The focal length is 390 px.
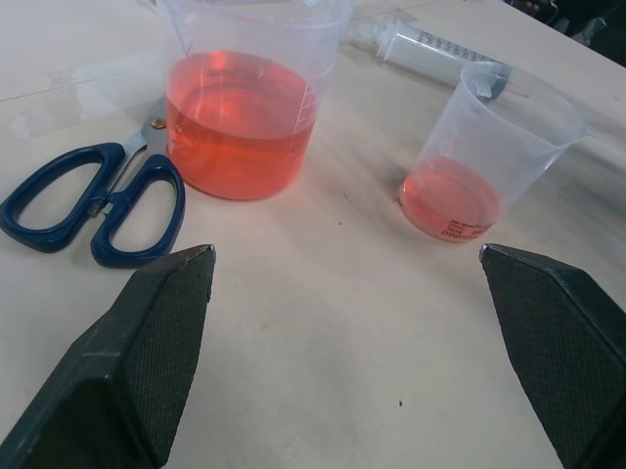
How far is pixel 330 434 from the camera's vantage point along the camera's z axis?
16.2cm

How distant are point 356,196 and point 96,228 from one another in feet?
0.506

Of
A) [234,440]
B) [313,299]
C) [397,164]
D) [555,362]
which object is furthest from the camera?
[397,164]

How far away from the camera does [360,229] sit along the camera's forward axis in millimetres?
240

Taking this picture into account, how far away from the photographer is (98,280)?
0.570ft

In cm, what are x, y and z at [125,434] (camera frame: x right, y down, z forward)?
(-3.0, 3.2, 6.0)

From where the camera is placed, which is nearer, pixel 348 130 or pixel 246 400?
pixel 246 400

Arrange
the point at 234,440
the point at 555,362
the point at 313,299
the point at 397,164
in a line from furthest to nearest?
the point at 397,164, the point at 313,299, the point at 234,440, the point at 555,362

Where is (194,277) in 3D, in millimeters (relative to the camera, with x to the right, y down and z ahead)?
(-27, 9, 87)

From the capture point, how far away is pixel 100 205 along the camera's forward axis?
0.194 metres

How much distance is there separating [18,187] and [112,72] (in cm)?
12.4

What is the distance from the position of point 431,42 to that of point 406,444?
0.358 m

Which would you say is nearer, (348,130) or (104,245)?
(104,245)

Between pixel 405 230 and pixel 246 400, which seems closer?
pixel 246 400

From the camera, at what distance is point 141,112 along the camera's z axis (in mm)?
247

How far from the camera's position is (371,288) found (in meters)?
0.213

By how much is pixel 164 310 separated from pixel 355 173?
21.7cm

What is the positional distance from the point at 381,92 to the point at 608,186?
0.751 ft

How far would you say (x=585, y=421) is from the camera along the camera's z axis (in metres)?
0.064

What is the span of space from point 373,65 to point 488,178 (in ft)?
0.693

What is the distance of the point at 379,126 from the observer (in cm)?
31.2

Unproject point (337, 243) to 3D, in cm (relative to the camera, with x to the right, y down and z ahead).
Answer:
(1.5, 0.4, 22.7)

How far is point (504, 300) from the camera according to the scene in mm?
91
